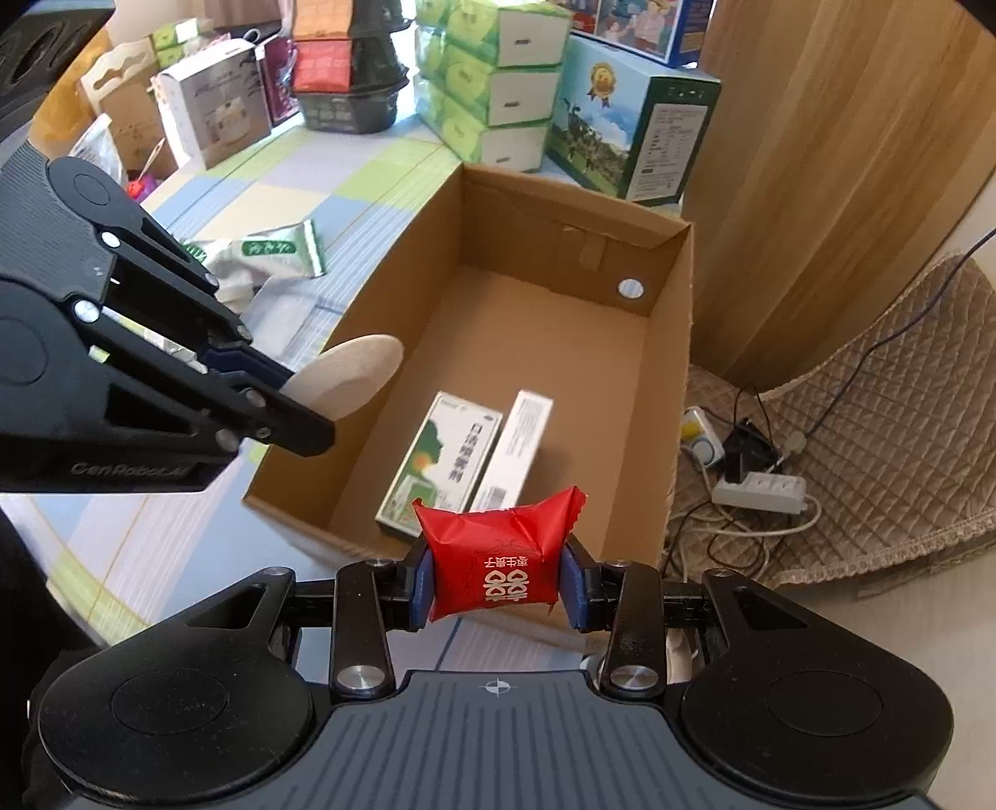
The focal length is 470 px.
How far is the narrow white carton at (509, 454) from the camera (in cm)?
31.3
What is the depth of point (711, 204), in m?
0.629
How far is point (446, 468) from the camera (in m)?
0.337
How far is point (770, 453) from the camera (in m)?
0.719
